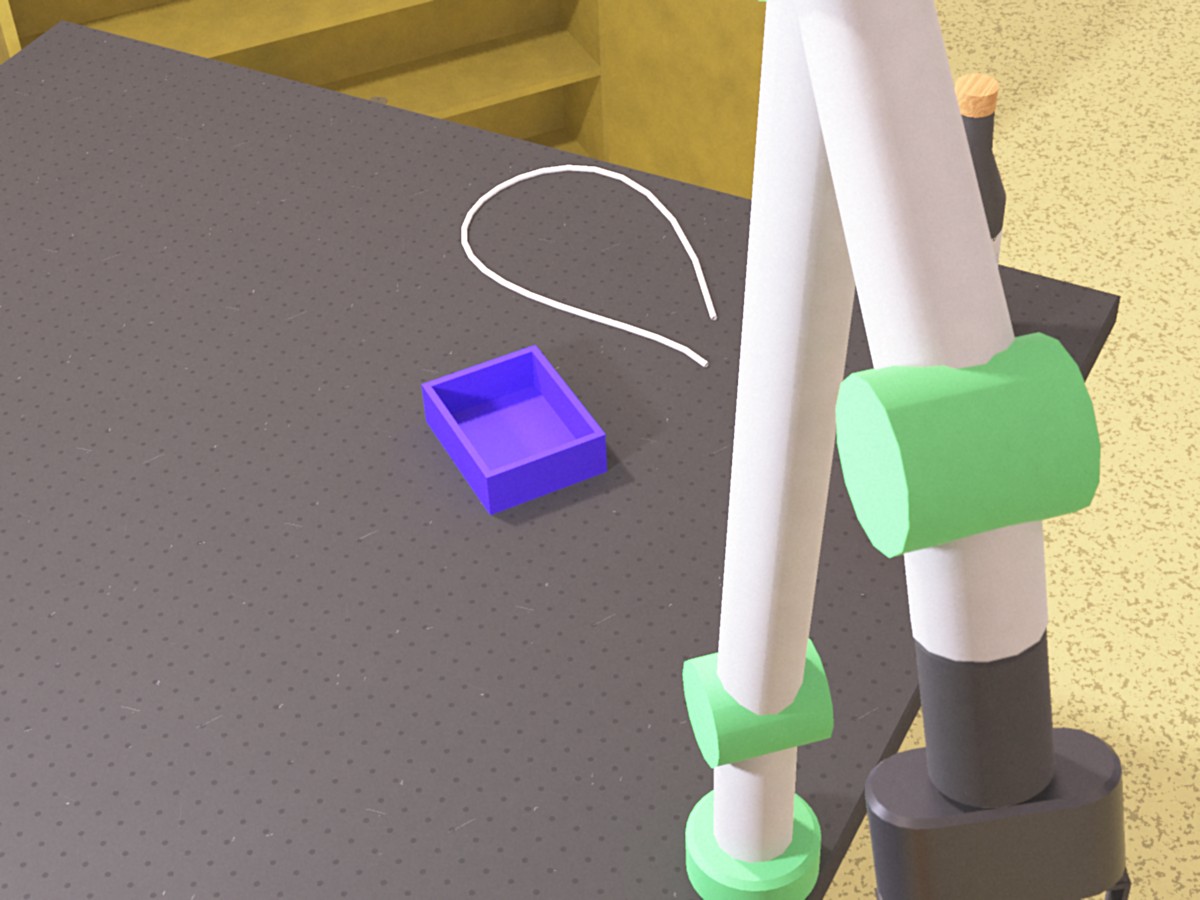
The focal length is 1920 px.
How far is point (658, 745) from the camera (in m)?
1.214
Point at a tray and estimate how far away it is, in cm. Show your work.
Pixel: (514, 429)
Endpoints: (448, 452), (580, 403)
Size in the image = sqrt((580 - 448)^2 + (452 - 403)^2) = 141 px
Real size: about 10.3 cm
Depth = focal length * real size / size in the image = 1920 * 10.3 / 141 = 140.3 cm
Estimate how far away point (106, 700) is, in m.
1.259
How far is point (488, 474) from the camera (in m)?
1.353
